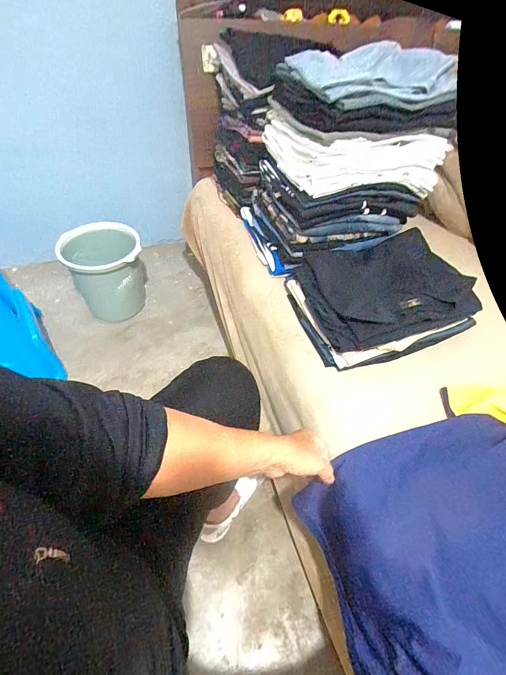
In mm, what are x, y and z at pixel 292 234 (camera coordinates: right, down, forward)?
(88, -228, 745)

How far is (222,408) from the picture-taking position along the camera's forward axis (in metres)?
0.532

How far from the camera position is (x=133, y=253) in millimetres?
985

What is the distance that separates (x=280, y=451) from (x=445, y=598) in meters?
0.287

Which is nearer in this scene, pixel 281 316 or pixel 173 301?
pixel 281 316

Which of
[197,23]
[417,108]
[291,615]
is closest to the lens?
[417,108]

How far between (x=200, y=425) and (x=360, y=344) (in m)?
0.343

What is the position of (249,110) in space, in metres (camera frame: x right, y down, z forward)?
(-0.007, -0.505, 0.751)

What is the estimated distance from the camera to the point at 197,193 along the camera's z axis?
41.27 inches

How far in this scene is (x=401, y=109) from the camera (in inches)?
23.21

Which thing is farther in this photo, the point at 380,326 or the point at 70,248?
the point at 70,248

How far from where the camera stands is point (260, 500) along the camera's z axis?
0.829 m

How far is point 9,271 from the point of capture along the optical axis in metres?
1.311

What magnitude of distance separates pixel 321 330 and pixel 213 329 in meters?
0.558

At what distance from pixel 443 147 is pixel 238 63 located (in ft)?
1.893

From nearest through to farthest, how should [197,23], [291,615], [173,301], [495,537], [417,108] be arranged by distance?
[495,537]
[417,108]
[291,615]
[197,23]
[173,301]

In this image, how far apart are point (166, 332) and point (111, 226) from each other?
15.48 inches

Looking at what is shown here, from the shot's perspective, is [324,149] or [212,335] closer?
[324,149]

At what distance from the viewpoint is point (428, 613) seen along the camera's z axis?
17.33 inches

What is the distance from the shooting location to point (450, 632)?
1.377ft

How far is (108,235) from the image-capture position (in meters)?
1.082

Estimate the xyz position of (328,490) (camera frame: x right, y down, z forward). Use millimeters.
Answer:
(124, 253, 555)

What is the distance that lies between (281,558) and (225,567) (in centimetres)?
12.3
